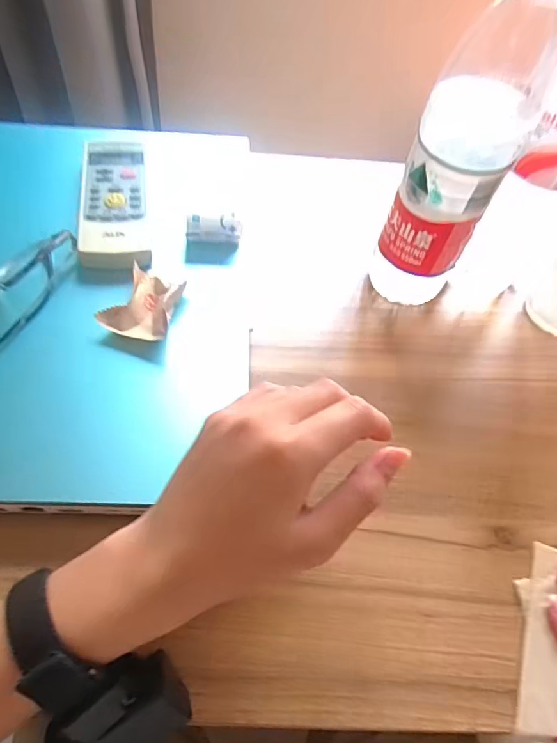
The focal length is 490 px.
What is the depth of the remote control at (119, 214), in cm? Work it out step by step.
Edge pixels: (115, 142), (114, 270)
Actual size across the view ≈ 10.2 cm
Size in pixels = √((115 − 114)² + (270 − 142)²) = 128 px
Depth = focal length × actual size / size in pixels = 490 × 10.2 / 128 = 39.0 cm
